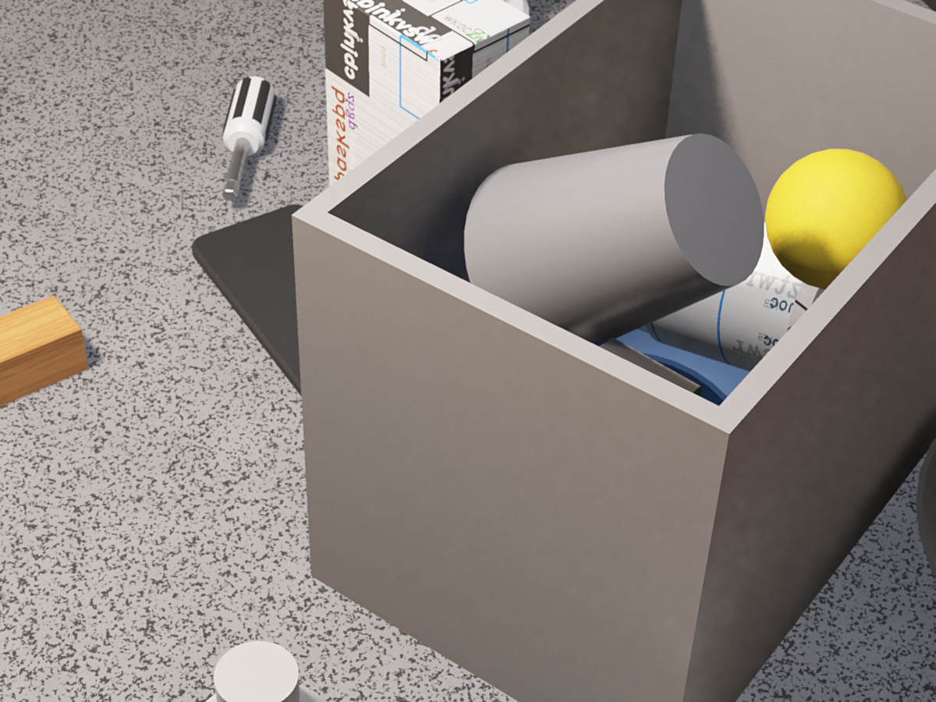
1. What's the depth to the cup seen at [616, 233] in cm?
72.6
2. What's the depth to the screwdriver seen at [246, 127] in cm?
108.8
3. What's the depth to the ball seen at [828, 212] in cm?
79.6
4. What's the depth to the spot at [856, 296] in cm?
69.0
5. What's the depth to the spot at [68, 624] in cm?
83.6
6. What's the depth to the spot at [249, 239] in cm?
103.4
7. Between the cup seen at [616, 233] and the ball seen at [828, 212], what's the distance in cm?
12.3
